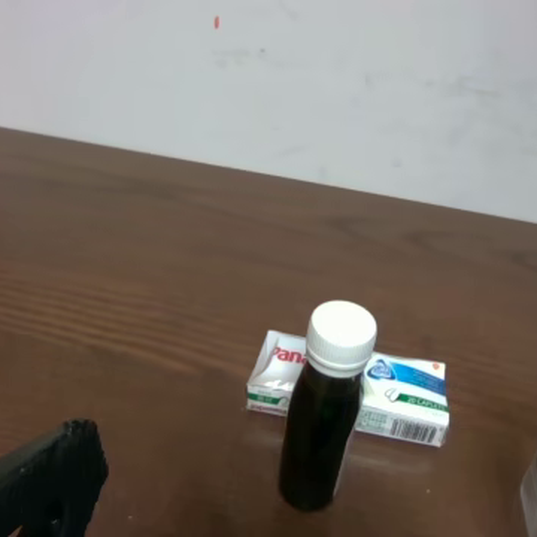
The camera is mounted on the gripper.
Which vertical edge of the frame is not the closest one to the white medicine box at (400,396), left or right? Left
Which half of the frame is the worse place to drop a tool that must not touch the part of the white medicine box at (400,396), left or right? Right
